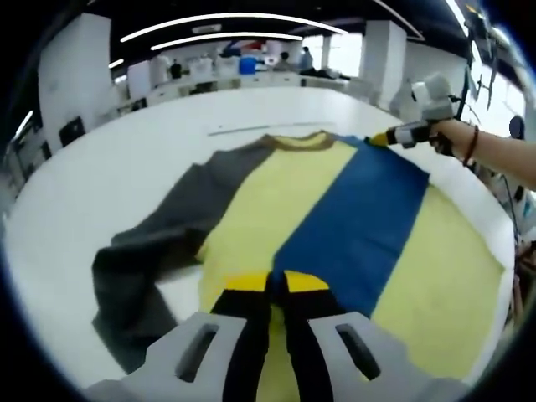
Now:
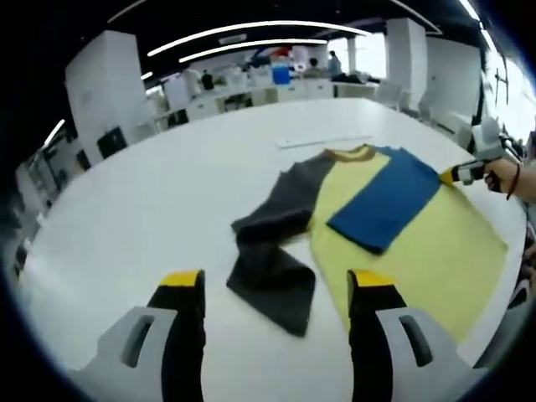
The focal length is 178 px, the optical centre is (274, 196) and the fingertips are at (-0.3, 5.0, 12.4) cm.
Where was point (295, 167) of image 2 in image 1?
[214, 158]
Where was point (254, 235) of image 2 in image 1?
[115, 265]
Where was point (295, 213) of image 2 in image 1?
[177, 232]
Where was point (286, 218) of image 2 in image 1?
[163, 239]
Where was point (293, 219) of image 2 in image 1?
[172, 241]
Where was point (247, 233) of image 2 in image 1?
[106, 260]
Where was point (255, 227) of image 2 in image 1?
[116, 252]
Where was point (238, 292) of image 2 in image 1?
[106, 340]
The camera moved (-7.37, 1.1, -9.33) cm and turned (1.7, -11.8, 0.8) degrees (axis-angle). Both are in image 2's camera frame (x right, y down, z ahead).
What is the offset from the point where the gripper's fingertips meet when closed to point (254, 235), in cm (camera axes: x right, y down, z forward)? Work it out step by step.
Match in image 1: (115, 265)
Lens distortion: too large to triangulate
Estimated depth: about 19.6 cm
Right of the camera = (x - centre x) * depth / focal length = (254 - 274) * 19.6 / 178 = -2.2 cm
Down from the camera = (y - centre y) * depth / focal length = (235 - 196) * 19.6 / 178 = 4.3 cm
Offset = (right, down, depth) - fingertips = (-2.2, 4.3, 19.6) - (-0.3, 5.0, 12.4) = (-1.9, -0.7, 7.2) cm
If I closed now, would that point be between the fingertips? no
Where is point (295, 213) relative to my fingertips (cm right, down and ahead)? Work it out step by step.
Match in image 1: (177, 232)
Lens distortion: too large to triangulate
Estimated depth: about 22.1 cm
Right of the camera = (x - centre x) * depth / focal length = (295 - 274) * 22.1 / 178 = 2.6 cm
Down from the camera = (y - centre y) * depth / focal length = (213 - 196) * 22.1 / 178 = 2.1 cm
Offset = (right, down, depth) - fingertips = (2.6, 2.1, 22.1) - (-0.3, 5.0, 12.4) = (2.9, -2.9, 9.7) cm
If I closed now, would that point be between the fingertips? no
